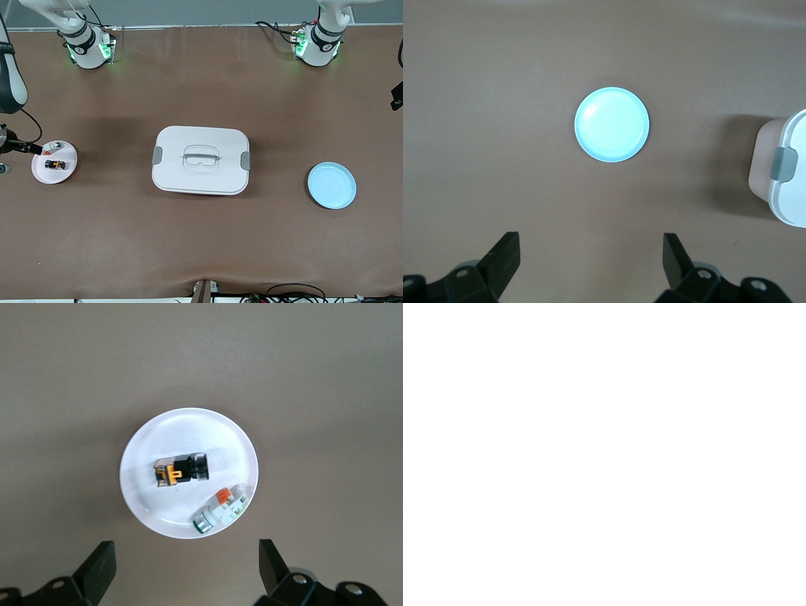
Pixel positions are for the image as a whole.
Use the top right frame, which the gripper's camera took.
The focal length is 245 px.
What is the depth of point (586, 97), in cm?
62.0
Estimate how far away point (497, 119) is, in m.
0.636
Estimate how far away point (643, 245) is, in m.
0.658
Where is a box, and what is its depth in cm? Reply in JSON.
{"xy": [788, 176], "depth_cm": 46.5}
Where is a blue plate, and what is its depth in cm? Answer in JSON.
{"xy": [613, 124], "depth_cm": 61.8}
